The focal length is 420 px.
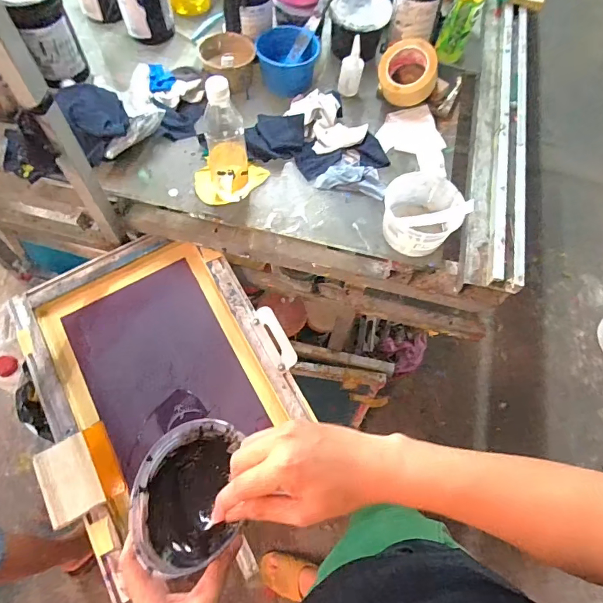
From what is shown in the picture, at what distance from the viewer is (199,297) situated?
31.84 inches

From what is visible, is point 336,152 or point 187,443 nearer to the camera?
point 187,443

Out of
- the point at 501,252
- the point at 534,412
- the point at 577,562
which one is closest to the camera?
the point at 577,562

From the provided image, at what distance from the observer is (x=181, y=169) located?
78.6 centimetres

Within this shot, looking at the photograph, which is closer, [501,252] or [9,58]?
[9,58]

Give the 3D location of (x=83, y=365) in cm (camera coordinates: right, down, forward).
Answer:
(-39.7, 11.7, 76.5)

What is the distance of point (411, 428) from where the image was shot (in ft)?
4.42

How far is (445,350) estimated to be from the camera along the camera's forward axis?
143.8 centimetres

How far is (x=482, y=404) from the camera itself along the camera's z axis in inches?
55.54

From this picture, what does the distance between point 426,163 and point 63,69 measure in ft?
2.43

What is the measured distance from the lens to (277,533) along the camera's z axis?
1248 mm

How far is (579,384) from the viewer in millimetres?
1467

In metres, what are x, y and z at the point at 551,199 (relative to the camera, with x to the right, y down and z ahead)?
(1.203, -0.491, 2.018)

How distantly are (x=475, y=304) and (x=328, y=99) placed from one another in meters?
0.47

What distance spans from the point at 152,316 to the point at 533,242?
5.102 ft

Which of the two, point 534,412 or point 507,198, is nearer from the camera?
point 507,198

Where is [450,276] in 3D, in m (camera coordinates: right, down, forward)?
(0.265, -0.045, 0.748)

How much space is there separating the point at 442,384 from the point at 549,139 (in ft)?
4.78

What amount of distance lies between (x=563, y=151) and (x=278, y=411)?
2.06 metres

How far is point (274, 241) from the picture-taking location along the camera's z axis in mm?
769

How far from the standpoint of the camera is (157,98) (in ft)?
2.72

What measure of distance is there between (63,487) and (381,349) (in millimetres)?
820

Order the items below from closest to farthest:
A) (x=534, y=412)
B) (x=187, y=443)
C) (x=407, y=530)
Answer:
1. (x=187, y=443)
2. (x=407, y=530)
3. (x=534, y=412)
